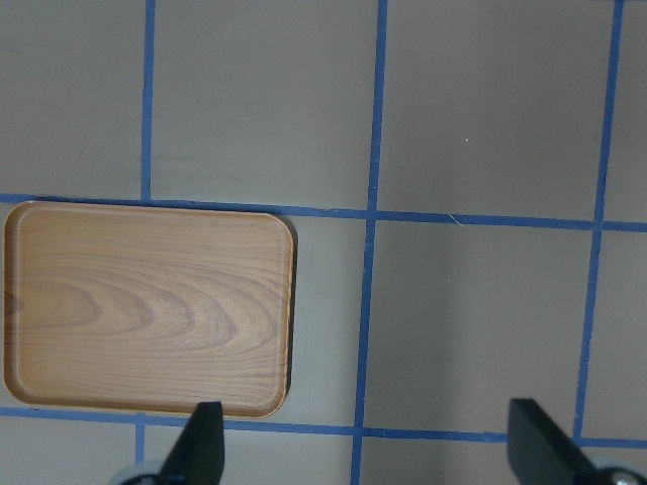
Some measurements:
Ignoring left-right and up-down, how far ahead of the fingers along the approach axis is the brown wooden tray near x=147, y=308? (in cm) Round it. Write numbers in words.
thirty-five centimetres
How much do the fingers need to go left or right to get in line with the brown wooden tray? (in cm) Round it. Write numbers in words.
left twenty-one centimetres
